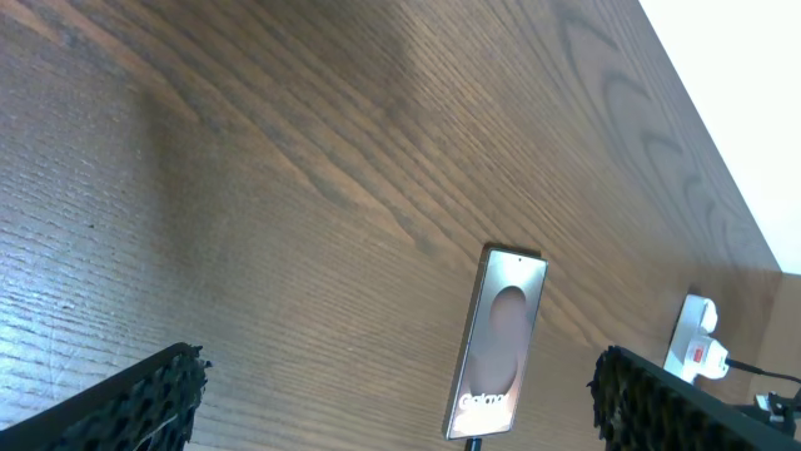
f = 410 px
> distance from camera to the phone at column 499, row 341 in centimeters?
Roughly 35.9cm.
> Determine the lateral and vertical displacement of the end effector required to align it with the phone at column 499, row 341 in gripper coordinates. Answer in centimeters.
Go 8.6cm right and 17.7cm down.
